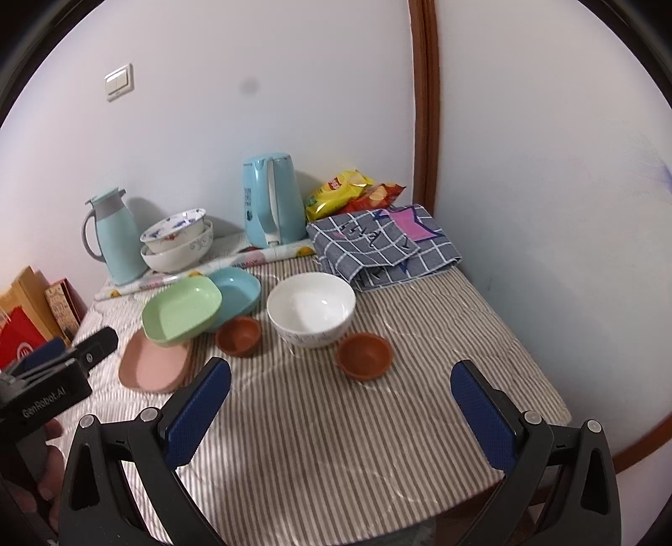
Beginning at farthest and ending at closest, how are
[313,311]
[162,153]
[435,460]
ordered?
[162,153], [313,311], [435,460]

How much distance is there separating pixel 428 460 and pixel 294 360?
217mm

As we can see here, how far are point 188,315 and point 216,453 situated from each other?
0.228 metres

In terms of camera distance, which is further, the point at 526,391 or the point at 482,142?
the point at 482,142

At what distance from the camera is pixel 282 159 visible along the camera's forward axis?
0.479 metres

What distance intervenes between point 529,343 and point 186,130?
0.929m

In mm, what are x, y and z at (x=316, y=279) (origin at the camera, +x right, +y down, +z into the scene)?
(-39, -11, 395)

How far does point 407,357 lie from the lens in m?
0.339

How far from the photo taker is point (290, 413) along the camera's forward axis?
0.280m

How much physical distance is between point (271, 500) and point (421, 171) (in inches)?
31.17

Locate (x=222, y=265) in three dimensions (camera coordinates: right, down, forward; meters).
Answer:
(-0.246, -0.044, 0.497)

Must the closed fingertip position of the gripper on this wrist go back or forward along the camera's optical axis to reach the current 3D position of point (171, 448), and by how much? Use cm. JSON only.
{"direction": "back", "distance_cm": 7.4}

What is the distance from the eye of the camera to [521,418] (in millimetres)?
62

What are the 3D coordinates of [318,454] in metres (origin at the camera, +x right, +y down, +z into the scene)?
(-0.025, 0.185, 0.241)

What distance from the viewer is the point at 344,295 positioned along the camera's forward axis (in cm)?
37.4

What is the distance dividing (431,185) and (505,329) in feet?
1.593

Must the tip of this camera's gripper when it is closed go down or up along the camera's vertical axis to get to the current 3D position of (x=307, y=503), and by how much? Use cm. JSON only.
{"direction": "down", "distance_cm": 18.7}

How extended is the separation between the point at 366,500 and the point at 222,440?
0.180 metres

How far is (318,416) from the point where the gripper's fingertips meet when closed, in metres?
0.191

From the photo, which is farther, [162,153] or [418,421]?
[162,153]

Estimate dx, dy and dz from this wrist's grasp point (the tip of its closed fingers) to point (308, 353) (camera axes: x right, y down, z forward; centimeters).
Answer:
(-4.8, 5.6, 22.2)

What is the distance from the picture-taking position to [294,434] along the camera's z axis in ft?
0.853

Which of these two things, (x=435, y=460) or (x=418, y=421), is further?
(x=418, y=421)

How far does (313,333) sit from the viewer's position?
304 mm

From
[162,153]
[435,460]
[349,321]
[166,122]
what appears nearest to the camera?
[435,460]

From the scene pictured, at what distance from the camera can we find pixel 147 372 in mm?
311

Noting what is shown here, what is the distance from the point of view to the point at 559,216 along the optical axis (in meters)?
0.312
